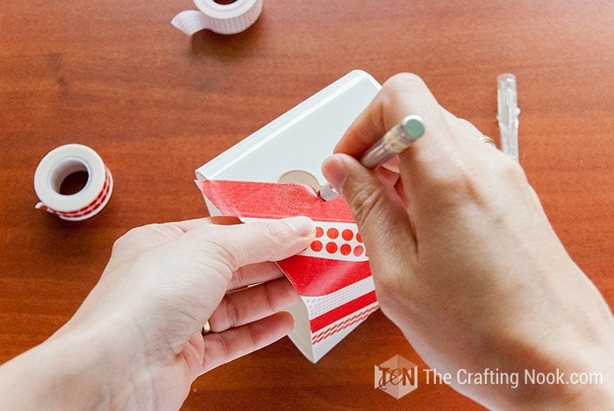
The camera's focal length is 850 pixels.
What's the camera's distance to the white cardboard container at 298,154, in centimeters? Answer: approx. 46.5 centimeters
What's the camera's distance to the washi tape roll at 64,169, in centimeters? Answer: approx. 48.9 centimeters
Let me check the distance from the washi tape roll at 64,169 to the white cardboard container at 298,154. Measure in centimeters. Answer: approx. 13.7 centimeters
